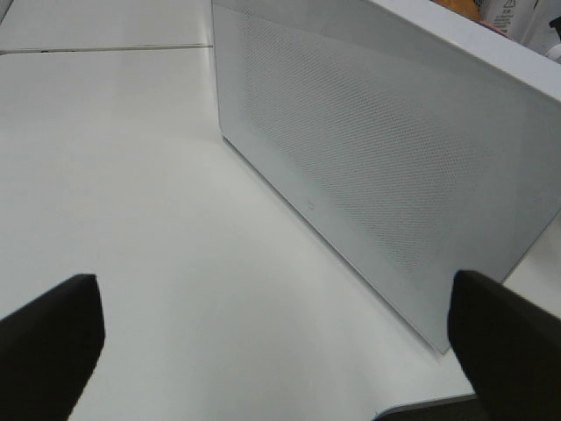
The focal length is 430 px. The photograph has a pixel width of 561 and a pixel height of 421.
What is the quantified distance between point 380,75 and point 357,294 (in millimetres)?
212

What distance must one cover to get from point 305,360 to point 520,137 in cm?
24.2

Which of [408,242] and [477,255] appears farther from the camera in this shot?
[408,242]

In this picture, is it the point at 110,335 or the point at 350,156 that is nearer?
the point at 350,156

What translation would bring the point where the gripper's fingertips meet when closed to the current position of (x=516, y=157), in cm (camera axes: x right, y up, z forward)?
(12.4, 4.9, 10.7)

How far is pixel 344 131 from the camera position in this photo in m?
0.34

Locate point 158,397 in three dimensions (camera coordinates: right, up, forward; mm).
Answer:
(-94, -161, 341)

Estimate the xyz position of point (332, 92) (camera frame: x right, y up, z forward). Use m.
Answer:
(0.041, 0.075, 0.328)

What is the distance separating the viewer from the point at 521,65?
0.22 m

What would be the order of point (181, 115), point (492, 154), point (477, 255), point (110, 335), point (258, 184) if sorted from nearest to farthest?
point (492, 154)
point (477, 255)
point (110, 335)
point (258, 184)
point (181, 115)

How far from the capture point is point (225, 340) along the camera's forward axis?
1.224 feet

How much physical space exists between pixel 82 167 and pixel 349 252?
0.32 meters

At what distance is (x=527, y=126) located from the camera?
216mm

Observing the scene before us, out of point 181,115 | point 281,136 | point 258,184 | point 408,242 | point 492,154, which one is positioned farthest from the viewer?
point 181,115

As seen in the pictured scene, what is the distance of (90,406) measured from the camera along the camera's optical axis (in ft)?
1.10

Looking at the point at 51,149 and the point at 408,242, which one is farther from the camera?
the point at 51,149

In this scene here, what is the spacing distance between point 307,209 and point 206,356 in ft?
0.56

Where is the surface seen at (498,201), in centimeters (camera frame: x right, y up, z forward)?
(12.5, -0.6, 24.8)

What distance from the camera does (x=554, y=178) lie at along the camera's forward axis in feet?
0.71

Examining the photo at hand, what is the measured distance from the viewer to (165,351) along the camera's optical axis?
0.37 metres

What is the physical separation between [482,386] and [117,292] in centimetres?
35.8

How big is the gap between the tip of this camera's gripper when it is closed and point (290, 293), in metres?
0.29

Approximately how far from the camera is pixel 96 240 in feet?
1.44

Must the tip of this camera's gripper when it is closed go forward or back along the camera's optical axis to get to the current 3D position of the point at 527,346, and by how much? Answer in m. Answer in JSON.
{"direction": "back", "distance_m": 0.032}

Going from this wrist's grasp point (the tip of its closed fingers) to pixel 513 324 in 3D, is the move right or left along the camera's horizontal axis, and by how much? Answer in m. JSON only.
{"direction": "right", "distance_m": 0.050}

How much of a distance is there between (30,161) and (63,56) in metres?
0.23

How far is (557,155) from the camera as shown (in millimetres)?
210
